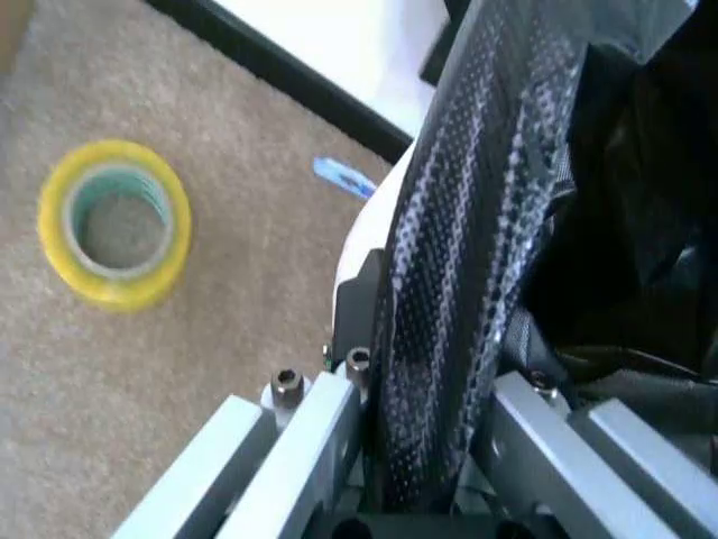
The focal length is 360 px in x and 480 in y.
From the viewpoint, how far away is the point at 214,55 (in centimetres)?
45.5

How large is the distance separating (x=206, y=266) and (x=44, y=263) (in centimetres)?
14.4

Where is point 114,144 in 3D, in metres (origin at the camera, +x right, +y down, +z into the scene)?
(-0.236, -0.093, 0.347)

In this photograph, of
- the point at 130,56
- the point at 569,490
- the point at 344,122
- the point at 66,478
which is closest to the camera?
the point at 569,490

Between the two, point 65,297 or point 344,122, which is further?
point 344,122

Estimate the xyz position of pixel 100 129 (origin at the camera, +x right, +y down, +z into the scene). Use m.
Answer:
(-0.273, -0.113, 0.379)

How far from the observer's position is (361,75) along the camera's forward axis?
1.506 feet

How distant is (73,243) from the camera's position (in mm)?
318

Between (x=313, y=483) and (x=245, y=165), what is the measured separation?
0.426 metres

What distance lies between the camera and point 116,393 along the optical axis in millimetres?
345

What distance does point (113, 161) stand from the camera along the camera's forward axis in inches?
13.59

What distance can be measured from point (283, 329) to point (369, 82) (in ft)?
0.849

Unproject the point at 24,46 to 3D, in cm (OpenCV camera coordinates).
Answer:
(-33.5, -16.9, 35.8)

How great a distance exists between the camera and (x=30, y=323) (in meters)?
0.323

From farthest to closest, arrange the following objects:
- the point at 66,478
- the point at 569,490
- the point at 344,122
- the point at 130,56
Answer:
the point at 344,122 → the point at 130,56 → the point at 66,478 → the point at 569,490

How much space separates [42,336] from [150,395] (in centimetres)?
10.0

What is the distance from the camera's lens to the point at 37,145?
0.349 m

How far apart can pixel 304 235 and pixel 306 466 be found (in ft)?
1.370

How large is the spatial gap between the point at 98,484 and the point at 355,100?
1.403 feet

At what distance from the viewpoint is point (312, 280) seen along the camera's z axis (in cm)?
46.8

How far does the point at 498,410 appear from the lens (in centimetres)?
8.0

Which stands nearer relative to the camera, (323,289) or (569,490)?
(569,490)

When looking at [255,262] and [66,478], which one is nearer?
[66,478]
